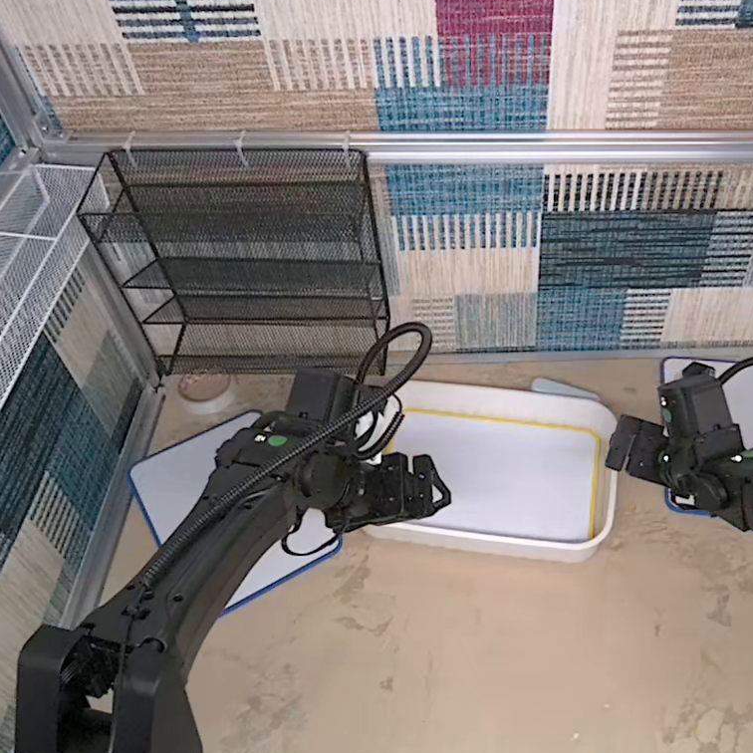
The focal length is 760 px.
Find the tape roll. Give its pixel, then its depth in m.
(206, 392), 1.185 m
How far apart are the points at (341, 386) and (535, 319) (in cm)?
57.8
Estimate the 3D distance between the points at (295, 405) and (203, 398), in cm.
55.5
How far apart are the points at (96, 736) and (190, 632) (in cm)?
8.2
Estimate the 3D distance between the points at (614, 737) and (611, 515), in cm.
26.1
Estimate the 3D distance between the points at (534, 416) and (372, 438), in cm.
43.0
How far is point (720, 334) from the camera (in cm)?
126.0
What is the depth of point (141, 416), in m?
1.228
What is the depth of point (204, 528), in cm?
53.5
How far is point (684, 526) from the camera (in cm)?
103.1
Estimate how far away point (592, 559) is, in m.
0.982
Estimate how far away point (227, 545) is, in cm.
53.6
